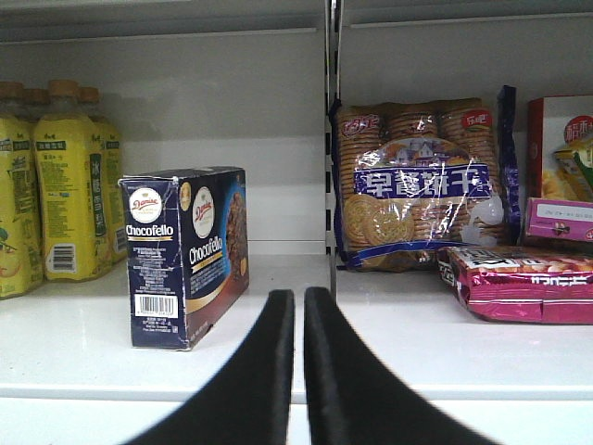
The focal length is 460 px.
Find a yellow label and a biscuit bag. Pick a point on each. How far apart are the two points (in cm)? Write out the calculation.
Yellow label: at (69, 152), depth ≈ 47.8 cm
Biscuit bag: at (419, 190), depth ≈ 48.4 cm
Gap in the image plane ≈ 36.6 cm
Depth gap = 48.4 - 47.8 = 0.6 cm
Straight-line distance = √(gap in the image plane² + depth gap²) = √(36.6² + 0.6²) = 36.6 cm
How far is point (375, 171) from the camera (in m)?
0.493
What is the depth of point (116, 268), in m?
0.549
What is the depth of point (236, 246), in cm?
41.7
